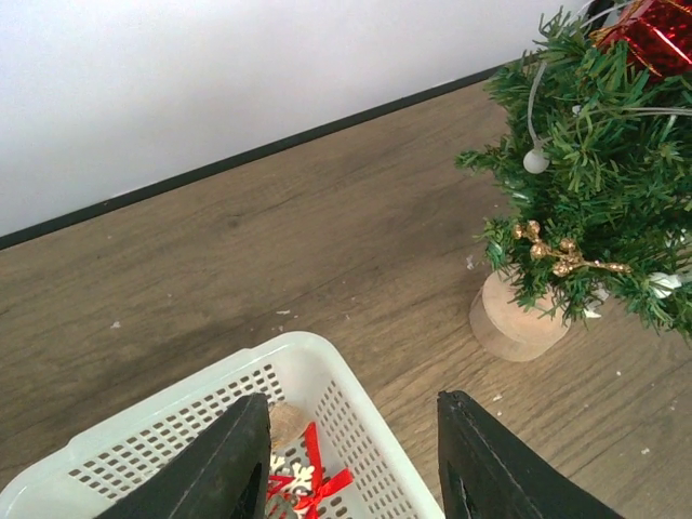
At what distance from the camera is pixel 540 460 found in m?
0.061

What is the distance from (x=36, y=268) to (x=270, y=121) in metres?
0.358

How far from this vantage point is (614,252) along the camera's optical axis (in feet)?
0.795

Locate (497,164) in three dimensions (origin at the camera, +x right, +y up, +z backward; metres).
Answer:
(0.104, 0.070, -0.299)

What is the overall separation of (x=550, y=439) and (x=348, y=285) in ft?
0.869

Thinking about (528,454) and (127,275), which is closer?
(528,454)

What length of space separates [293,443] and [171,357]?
0.162 metres

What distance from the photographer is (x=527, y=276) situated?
0.266m

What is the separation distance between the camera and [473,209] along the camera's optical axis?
574mm

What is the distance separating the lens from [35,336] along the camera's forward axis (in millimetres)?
455

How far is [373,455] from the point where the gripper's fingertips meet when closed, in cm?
25.7

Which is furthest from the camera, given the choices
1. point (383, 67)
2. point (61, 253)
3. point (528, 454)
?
point (383, 67)

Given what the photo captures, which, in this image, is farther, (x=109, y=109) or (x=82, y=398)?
(x=109, y=109)

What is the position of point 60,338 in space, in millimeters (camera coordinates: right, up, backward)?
(-315, -82, -454)

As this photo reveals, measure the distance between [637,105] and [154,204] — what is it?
0.535 metres

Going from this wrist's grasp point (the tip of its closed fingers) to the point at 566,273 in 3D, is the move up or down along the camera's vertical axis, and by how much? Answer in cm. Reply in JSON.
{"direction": "up", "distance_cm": 2.9}

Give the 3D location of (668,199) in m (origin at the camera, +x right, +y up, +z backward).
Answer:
(0.157, 0.031, -0.206)

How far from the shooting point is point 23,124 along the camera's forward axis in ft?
1.496

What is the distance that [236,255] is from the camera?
0.520m

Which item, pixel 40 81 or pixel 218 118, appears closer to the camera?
pixel 40 81

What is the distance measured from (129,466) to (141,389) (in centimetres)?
10.7

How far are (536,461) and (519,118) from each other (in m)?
0.265

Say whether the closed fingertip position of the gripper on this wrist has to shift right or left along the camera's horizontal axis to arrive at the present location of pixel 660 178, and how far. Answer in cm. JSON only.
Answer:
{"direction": "right", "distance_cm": 15.0}

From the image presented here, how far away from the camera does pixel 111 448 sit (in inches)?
12.25

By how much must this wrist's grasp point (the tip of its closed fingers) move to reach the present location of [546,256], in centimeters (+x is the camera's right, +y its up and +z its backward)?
(11.7, 3.9, -15.8)

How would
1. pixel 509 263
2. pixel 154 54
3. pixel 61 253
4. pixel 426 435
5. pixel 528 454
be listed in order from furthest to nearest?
pixel 61 253 → pixel 154 54 → pixel 426 435 → pixel 509 263 → pixel 528 454

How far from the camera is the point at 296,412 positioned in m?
0.395
